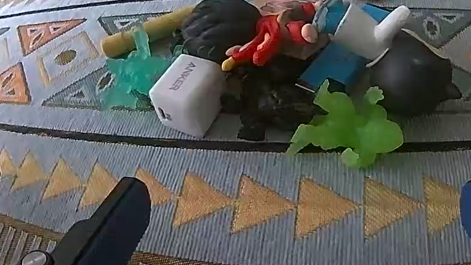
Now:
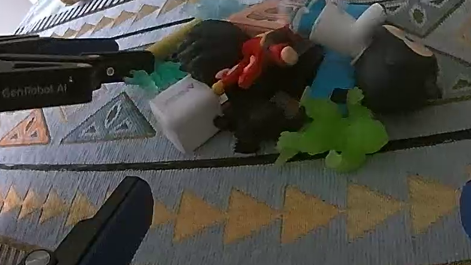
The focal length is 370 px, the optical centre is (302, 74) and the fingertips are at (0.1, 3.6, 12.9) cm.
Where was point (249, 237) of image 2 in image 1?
[259, 226]
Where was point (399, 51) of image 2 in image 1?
[425, 54]
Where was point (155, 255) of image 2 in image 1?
[152, 239]
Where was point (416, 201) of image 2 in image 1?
[431, 203]
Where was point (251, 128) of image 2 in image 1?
[259, 114]
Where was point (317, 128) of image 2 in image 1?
[331, 123]
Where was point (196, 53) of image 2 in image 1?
[207, 27]
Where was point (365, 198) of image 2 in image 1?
[381, 196]
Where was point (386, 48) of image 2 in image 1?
[412, 51]
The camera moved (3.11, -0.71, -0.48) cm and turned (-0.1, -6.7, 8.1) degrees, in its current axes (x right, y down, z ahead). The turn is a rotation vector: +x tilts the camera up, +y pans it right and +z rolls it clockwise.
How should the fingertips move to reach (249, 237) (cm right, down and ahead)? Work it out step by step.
Same point in image 1: (259, 226)
Lens distortion: large, but it has little effect on this depth
Corrected for the turn = (259, 226) rotated by (0.1, 6.7, -8.1) degrees = (324, 226)
Shift in x = 324 - 249 = 75 px
Pixels from centre = 324 - 302 = 22 px
Depth = (focal length × move right - pixels from centre × move ahead) / shift = (370 × 3.11 - 22 × (-0.48)) / 75 = (1150.7 - (-10.56)) / 75 = 1161.26 / 75 = 15.5 cm
Right of the camera ≈ -2.4 cm
Down from the camera ≈ 7.4 cm
From the fingertips = (right, down, depth) - fingertips = (-2.4, 7.4, 15.5) - (0.1, 3.6, 12.9) = (-2.5, 3.8, 2.6) cm
Between the fingers? no
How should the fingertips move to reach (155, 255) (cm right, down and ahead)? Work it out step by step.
Same point in image 1: (152, 239)
Lens distortion: too large to triangulate
Estimated depth ≈ 14.8 cm
Right of the camera ≈ -6.9 cm
Down from the camera ≈ 8.4 cm
From the fingertips = (right, down, depth) - fingertips = (-6.9, 8.4, 14.8) - (0.1, 3.6, 12.9) = (-7.0, 4.8, 1.9) cm
Between the fingers? no
